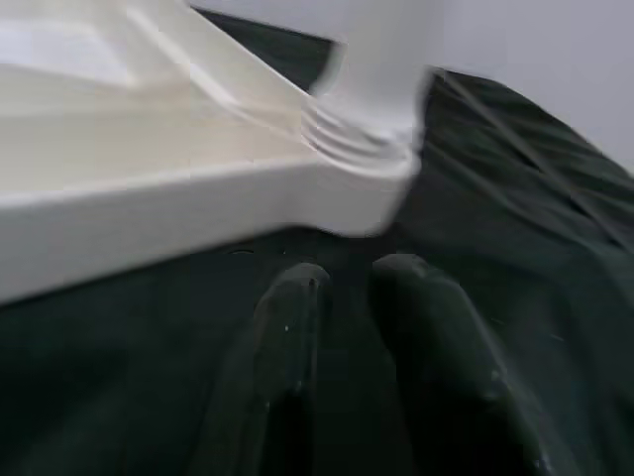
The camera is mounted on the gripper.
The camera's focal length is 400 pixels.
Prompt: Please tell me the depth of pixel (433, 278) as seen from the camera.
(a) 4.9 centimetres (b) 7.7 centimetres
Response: (b) 7.7 centimetres

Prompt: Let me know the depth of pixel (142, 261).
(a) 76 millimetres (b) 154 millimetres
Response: (b) 154 millimetres

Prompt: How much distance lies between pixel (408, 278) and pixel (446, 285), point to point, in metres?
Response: 0.008 metres

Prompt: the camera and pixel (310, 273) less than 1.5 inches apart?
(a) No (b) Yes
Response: (a) No

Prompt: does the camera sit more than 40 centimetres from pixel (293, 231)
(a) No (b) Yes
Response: (a) No

